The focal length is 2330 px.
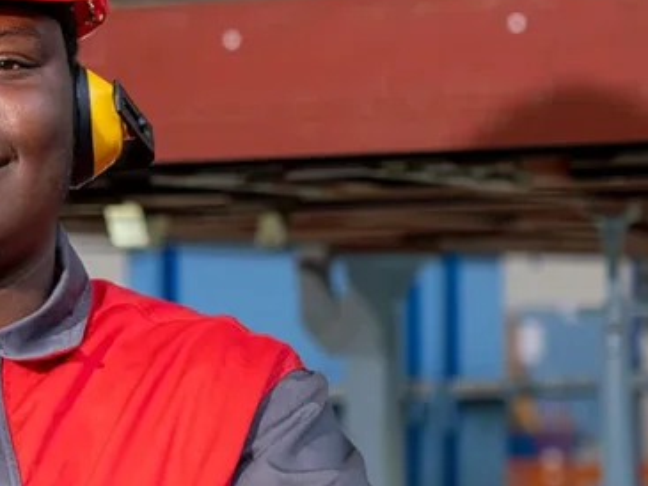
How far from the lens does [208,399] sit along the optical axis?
1962 millimetres

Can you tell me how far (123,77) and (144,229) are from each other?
1787 millimetres

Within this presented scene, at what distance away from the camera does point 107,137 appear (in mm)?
2023

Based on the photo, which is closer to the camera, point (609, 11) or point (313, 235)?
point (609, 11)

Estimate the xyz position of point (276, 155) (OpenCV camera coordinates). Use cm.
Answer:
(-6, -11, 285)

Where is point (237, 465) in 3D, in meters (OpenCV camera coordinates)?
(-0.07, 0.19, 1.96)

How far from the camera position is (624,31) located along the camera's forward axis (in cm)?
272

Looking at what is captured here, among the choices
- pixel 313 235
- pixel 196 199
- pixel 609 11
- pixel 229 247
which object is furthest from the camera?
pixel 229 247

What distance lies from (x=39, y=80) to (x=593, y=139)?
96 centimetres

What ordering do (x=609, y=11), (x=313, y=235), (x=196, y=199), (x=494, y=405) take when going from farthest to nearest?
(x=494, y=405)
(x=313, y=235)
(x=196, y=199)
(x=609, y=11)

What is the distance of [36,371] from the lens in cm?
197

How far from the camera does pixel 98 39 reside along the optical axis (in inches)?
115

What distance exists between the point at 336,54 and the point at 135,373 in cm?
93

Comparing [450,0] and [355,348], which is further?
[355,348]

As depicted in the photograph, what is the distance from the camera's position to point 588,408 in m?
18.1

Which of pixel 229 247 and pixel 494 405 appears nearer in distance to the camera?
pixel 229 247

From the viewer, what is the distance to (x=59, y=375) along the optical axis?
6.49ft

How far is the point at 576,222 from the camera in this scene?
17.0 feet

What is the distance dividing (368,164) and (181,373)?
1.08 m

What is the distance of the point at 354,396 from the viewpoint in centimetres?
531

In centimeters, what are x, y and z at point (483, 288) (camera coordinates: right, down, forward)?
(83, 23, 1212)

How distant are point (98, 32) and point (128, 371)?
100cm

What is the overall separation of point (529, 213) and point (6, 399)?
9.34 ft
